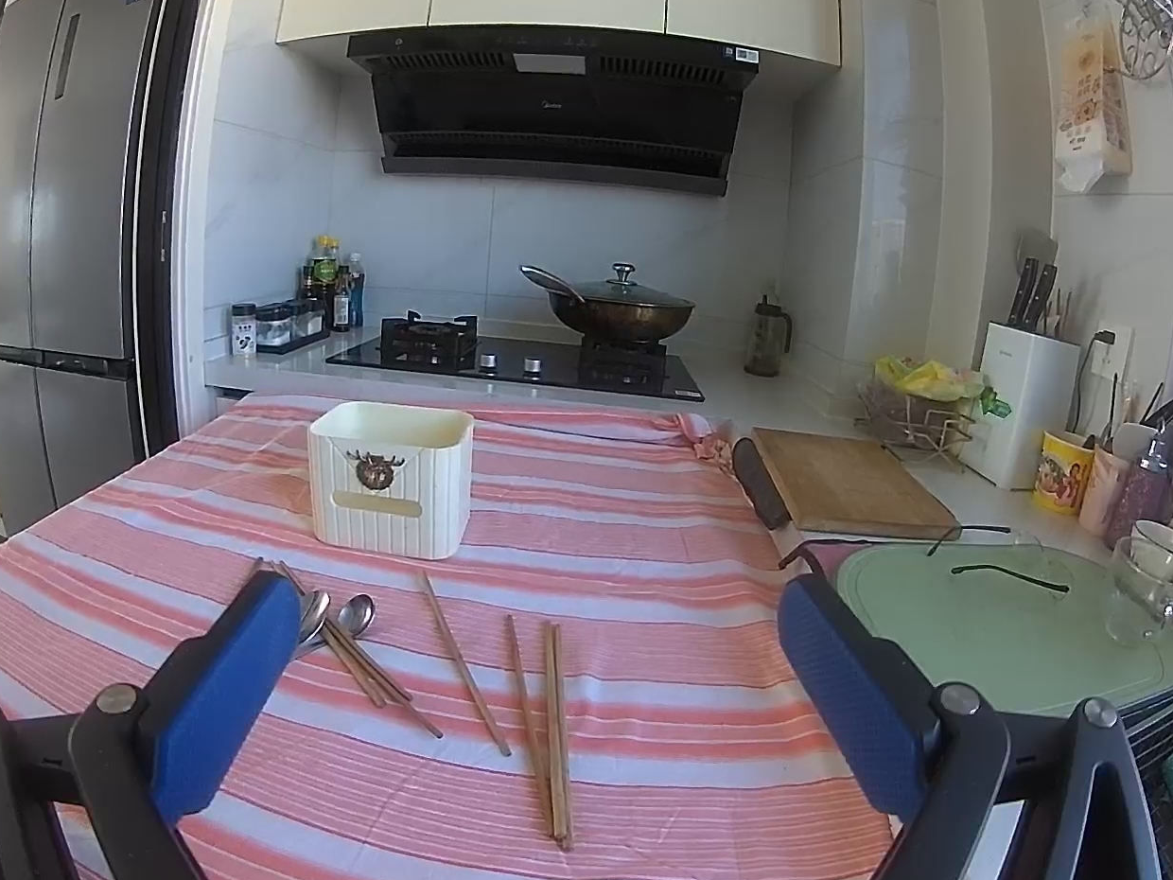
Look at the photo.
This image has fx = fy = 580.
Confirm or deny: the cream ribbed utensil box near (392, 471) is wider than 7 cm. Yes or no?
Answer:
yes
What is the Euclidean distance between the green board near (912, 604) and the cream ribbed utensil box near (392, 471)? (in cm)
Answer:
49.3 cm
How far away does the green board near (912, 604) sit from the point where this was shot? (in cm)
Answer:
39.6 cm
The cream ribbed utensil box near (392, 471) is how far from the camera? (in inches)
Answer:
21.6 in
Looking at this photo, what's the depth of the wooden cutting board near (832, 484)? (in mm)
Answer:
642 mm
